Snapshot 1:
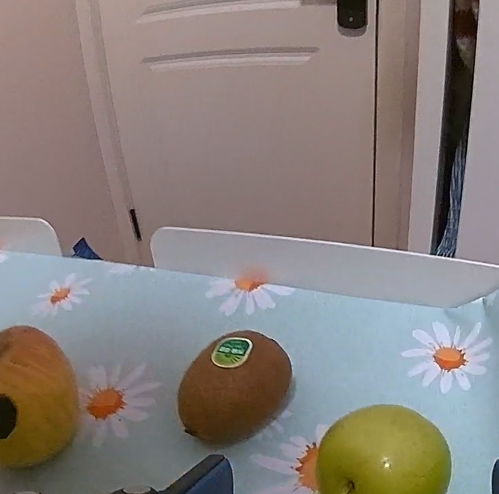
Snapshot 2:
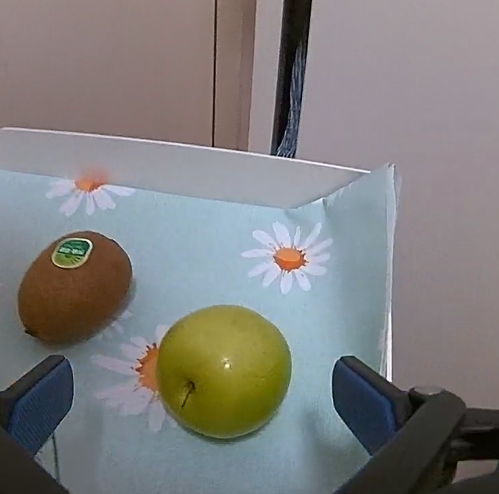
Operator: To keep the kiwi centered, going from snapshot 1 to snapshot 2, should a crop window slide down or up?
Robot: Up
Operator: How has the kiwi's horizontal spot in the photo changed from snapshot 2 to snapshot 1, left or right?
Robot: Right
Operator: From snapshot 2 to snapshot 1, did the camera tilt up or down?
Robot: Up
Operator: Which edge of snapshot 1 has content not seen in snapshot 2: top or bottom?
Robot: Top
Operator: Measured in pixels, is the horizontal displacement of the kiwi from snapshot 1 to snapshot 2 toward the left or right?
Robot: Left
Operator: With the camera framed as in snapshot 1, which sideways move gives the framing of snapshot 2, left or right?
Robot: Right
